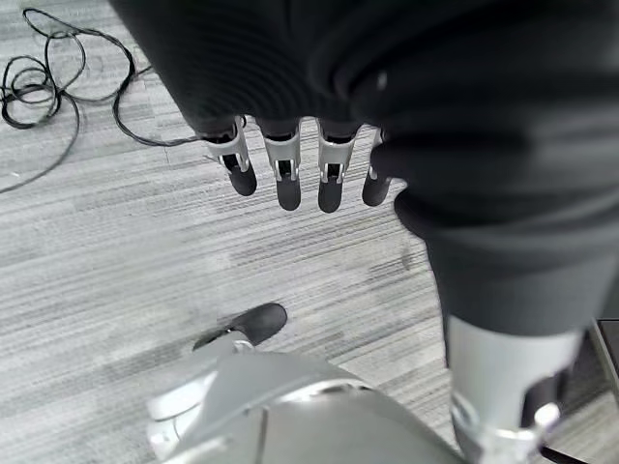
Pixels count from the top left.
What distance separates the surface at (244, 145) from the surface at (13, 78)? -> Around 0.775 m.
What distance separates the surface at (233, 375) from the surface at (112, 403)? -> Around 0.436 m.
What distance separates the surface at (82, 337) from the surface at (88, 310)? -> Around 0.047 m.
